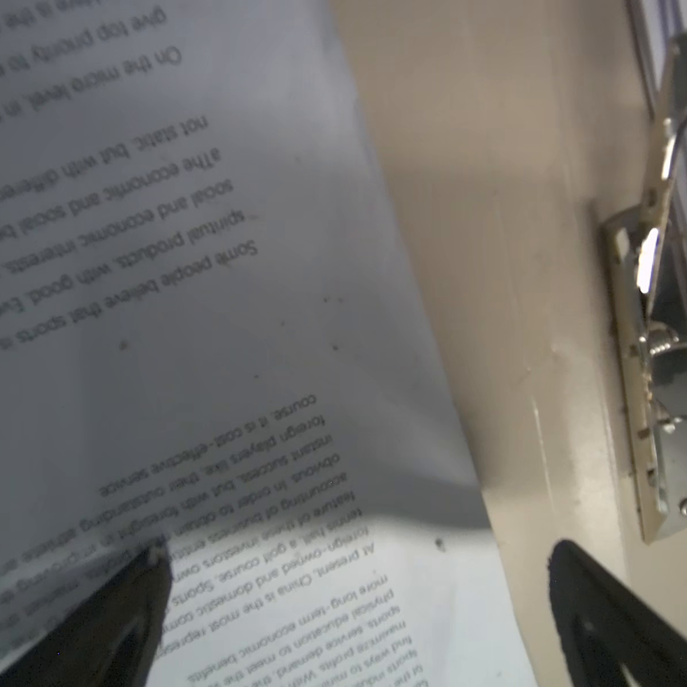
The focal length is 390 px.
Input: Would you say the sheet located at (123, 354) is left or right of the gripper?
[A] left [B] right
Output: A
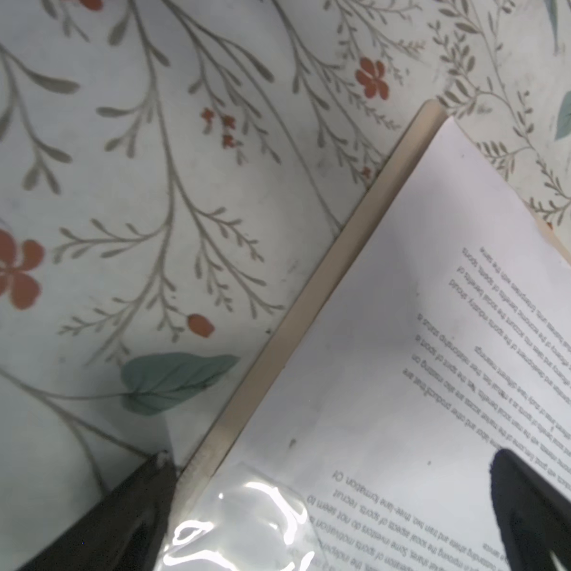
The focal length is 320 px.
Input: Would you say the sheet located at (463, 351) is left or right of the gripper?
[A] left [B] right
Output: B
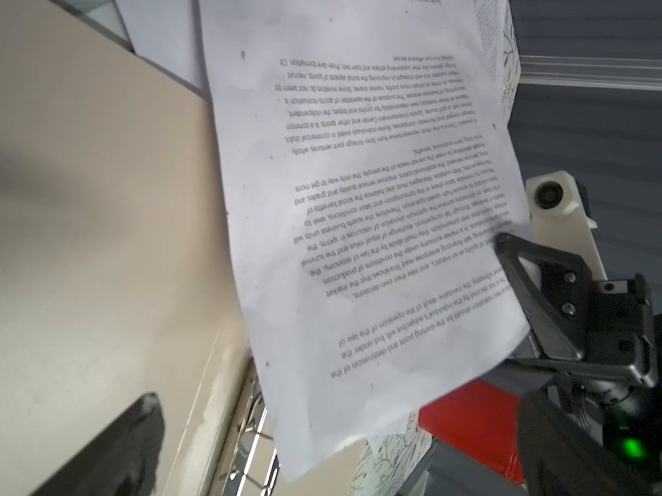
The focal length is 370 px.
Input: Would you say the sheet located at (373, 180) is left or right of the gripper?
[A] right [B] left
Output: A
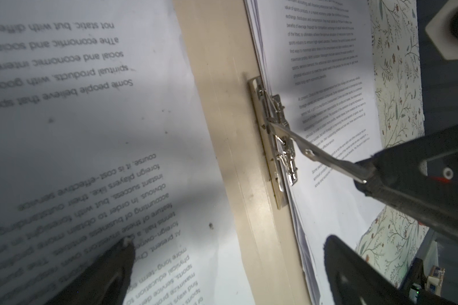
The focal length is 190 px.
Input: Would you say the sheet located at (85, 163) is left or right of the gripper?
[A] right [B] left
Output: B
